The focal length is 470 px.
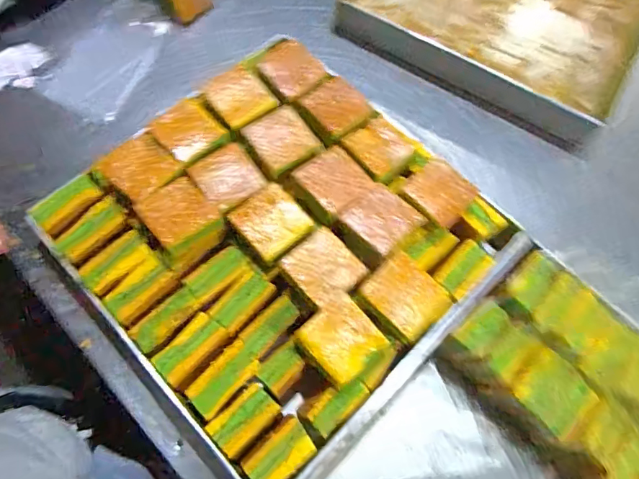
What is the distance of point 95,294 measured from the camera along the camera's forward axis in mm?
524

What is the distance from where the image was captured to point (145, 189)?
532mm

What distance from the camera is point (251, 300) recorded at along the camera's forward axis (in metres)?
0.539

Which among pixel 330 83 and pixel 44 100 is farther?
pixel 44 100

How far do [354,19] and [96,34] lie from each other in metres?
0.423

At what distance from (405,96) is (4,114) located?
0.649m

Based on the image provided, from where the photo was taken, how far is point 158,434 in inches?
21.65

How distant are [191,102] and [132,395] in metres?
0.378

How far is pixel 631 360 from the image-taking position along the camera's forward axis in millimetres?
553

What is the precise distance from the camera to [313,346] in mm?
499

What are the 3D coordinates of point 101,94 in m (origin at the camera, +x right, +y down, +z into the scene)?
(-0.345, -0.229, 0.702)

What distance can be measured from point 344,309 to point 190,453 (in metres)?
0.251

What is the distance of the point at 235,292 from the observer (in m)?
0.540

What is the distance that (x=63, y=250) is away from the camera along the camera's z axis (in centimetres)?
54.0

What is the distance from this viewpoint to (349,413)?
0.516 metres

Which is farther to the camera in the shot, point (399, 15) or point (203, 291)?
point (399, 15)

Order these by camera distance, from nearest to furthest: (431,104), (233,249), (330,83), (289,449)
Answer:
(289,449) → (233,249) → (330,83) → (431,104)

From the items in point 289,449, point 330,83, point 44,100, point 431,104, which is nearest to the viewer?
point 289,449

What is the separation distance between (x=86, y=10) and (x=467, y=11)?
65.7 centimetres

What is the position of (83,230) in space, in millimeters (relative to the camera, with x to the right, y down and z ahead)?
(-290, -12, 548)

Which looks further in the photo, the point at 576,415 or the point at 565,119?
the point at 565,119

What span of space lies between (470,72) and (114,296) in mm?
626

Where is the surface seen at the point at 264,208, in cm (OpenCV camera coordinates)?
(-6.6, -3.7, 54.7)
